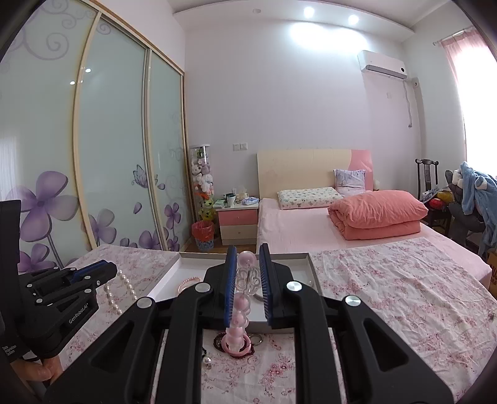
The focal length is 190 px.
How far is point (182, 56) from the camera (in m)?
1.977
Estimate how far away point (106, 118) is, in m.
0.965
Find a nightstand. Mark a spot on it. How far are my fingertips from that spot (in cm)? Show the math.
Where the fingertips would meet: at (249, 254), depth ≈ 12.9 cm
Nightstand: at (239, 220), depth ≈ 210.2 cm
Ahead = object depth - fingertip depth = 210.2 - 12.9 = 197.3 cm
Right of the fingertips ≈ -10.1 cm
Down from the fingertips ≈ 17.2 cm
Straight-line distance = sqrt(ahead^2 + right^2 + down^2) = sqrt(197.3^2 + (-10.1)^2 + 17.2^2) = 198.3 cm
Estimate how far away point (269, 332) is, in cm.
24.2
